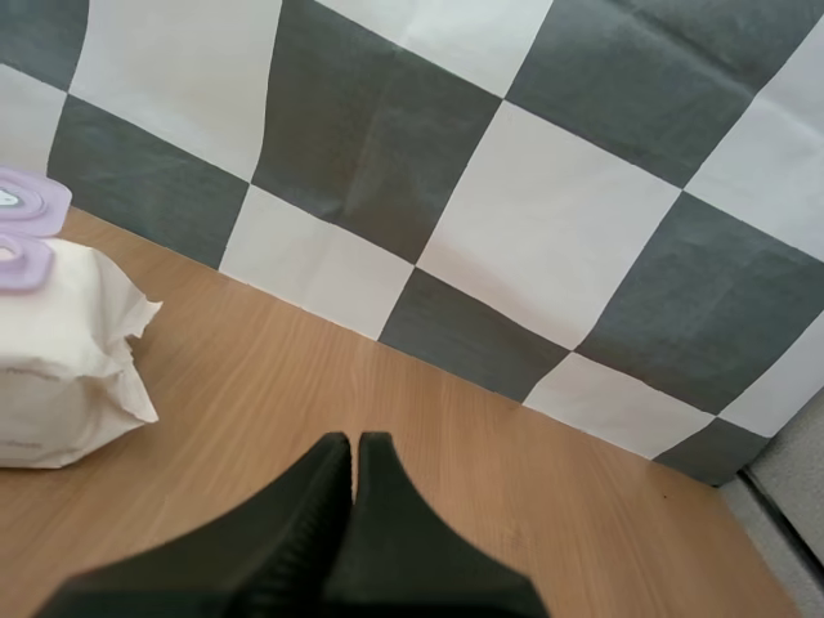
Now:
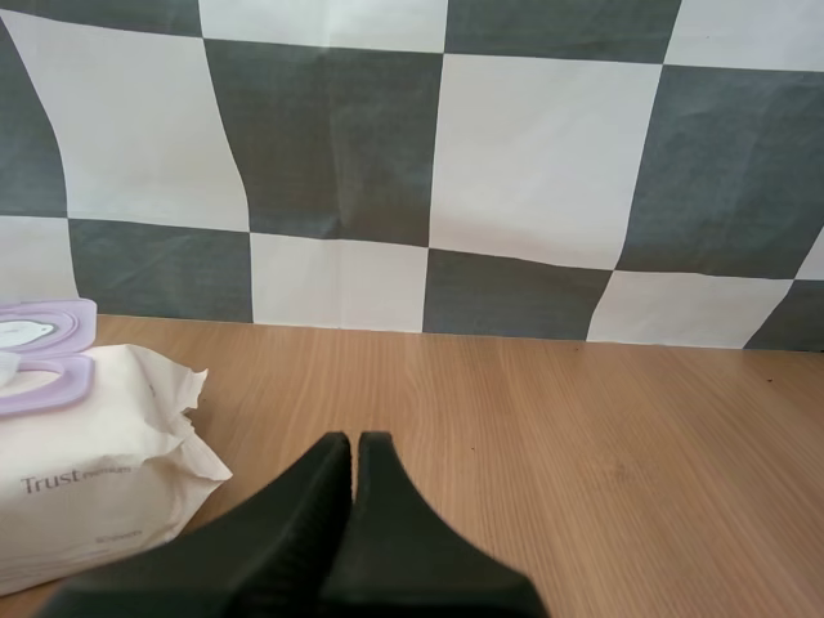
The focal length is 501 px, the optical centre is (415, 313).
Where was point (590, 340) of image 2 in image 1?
[525, 405]
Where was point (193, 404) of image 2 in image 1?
[138, 333]
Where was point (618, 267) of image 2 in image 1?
[577, 350]
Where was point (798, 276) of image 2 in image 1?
[721, 414]
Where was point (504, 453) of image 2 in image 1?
[418, 485]
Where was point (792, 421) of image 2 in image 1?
[672, 540]
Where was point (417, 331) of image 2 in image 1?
[373, 338]
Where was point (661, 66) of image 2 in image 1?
[680, 191]
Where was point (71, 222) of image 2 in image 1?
[69, 98]
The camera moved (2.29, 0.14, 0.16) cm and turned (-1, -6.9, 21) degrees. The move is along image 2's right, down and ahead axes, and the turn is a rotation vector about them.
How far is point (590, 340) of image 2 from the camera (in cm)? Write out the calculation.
Same point in image 1: (525, 405)
Lens distortion: small
Corrected for the turn = (525, 405) rotated by (1, 6.9, -21) degrees = (614, 341)
Shift in x = 614 - 590 = 24 px
Pixels from centre = 614 - 415 = 199 px
Depth = (focal length * move right - pixels from centre * move ahead) / shift = (501 * 2.29 - 199 * 0.16) / 24 = (1147.29 - 31.84) / 24 = 1115.45 / 24 = 46.5 cm
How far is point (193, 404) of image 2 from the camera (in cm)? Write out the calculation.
Same point in image 1: (138, 333)
Lens distortion: small
Corrected for the turn = (138, 333) rotated by (1, 6.9, -21) degrees = (234, 405)
Shift in x = 234 - 193 = 41 px
Pixels from centre = 234 - 415 = -181 px
Depth = (focal length * move right - pixels from centre * move ahead) / shift = (501 * 2.29 - (-181) * 0.16) / 41 = (1147.29 - (-28.96)) / 41 = 1176.25 / 41 = 28.7 cm
